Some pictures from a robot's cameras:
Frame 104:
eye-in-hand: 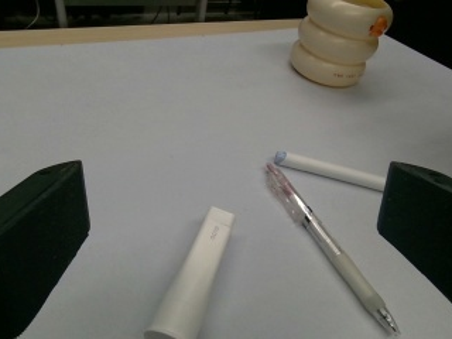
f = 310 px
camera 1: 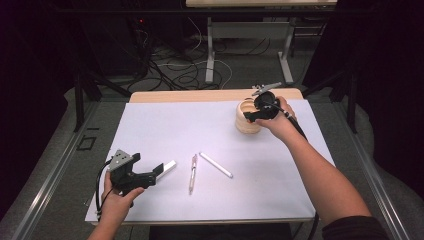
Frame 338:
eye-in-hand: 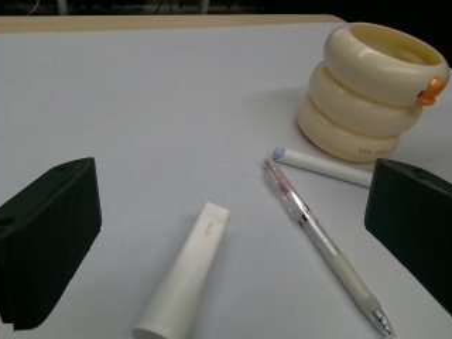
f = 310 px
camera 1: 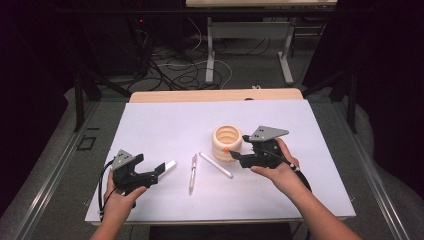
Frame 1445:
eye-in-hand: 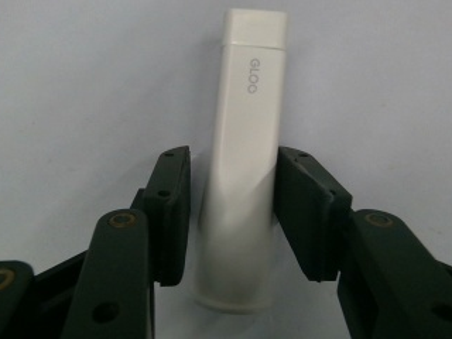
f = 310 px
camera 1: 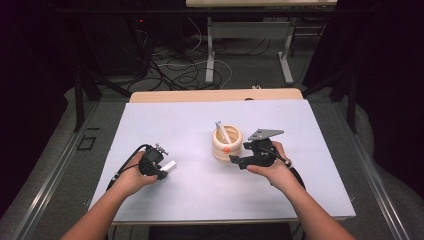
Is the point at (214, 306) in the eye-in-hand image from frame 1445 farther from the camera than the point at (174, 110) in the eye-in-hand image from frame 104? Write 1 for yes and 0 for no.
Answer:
0
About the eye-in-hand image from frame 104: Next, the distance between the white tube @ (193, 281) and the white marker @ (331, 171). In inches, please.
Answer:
6.6 inches.
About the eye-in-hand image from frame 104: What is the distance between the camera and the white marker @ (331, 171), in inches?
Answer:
10.9 inches.
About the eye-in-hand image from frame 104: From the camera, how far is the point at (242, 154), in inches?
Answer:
11.1 inches.
